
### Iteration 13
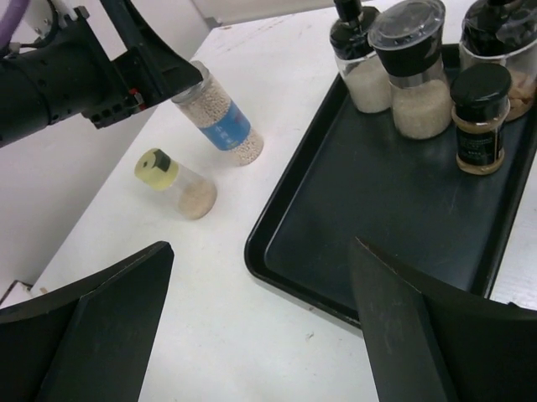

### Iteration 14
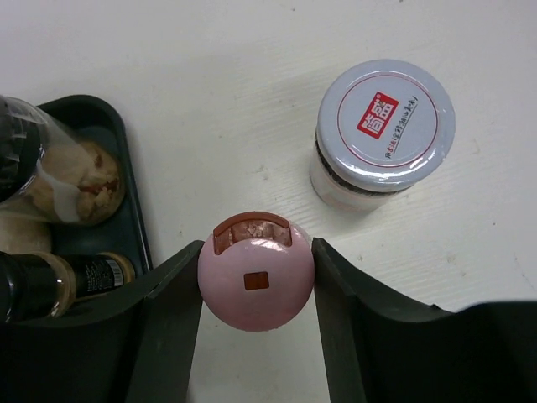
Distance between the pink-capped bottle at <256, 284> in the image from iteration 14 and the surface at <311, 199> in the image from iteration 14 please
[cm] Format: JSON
{"answer_cm": 12.7}

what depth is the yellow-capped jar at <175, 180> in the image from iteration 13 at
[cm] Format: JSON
{"answer_cm": 43.1}

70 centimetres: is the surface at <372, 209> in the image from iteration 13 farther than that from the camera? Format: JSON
{"answer": false}

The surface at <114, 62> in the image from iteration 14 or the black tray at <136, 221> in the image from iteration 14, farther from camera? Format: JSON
{"answer": "surface at <114, 62> in the image from iteration 14"}

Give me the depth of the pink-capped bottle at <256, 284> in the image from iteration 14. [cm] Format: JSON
{"answer_cm": 12.5}

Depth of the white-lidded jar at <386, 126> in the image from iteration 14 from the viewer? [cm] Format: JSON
{"answer_cm": 14.9}

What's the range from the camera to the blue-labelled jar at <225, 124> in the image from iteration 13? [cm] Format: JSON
{"answer_cm": 42.9}

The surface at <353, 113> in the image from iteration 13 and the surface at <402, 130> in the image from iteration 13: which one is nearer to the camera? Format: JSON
{"answer": "surface at <402, 130> in the image from iteration 13"}

